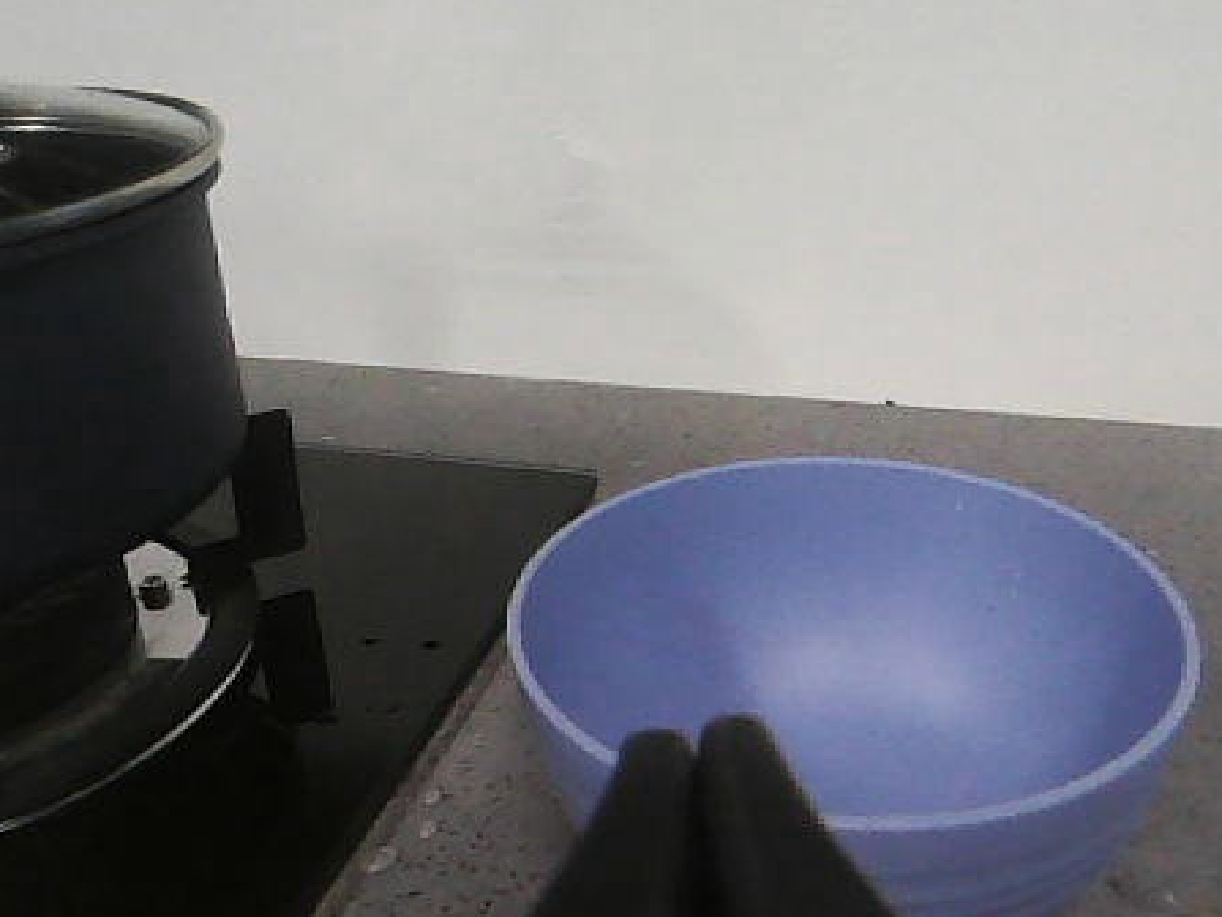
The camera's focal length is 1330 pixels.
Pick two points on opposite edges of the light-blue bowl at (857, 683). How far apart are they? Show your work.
Actual size ≈ 14.6 cm
Edges: (535, 557), (1153, 787)
Size in the image = √((1153 - 535)² + (787 - 557)²) = 659 px
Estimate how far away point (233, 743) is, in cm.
36.2
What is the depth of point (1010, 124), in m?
0.546
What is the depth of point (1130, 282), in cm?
56.3
